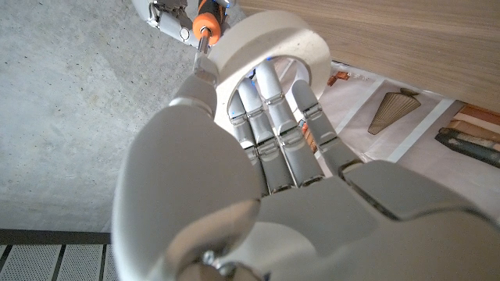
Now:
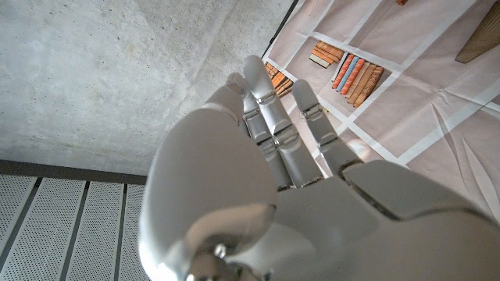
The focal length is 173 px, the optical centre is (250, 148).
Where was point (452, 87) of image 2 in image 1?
[369, 152]
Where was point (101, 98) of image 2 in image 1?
[49, 146]
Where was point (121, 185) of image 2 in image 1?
[57, 246]
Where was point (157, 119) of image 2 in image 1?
[116, 167]
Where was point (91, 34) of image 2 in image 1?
[51, 84]
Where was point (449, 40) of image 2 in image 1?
[362, 116]
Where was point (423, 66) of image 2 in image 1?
[348, 134]
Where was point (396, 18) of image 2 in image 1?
[327, 95]
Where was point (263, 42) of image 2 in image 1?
hidden
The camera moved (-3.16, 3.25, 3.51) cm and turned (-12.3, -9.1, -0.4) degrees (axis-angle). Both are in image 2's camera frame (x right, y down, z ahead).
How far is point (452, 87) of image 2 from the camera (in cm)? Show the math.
Match in image 1: (369, 152)
Lens distortion: small
Corrected for the turn = (369, 152) rotated by (12.3, 9.1, 0.4) degrees = (418, 113)
Parallax in x = 418 - 452 = -34 px
Pixels from centre = 418 - 250 = 168 px
Depth = (focal length * move right - pixels from centre * move ahead) / parallax = (173 * (-3.16) - 168 * 3.51) / (-34) = (-546.68 - 589.68) / (-34) = -1136.36 / (-34) = 33.4 cm
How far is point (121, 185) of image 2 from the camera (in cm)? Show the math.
Match in image 1: (57, 246)
Lens distortion: small, but non-square pixels can throw off triangulation
Depth ≈ 121.3 cm
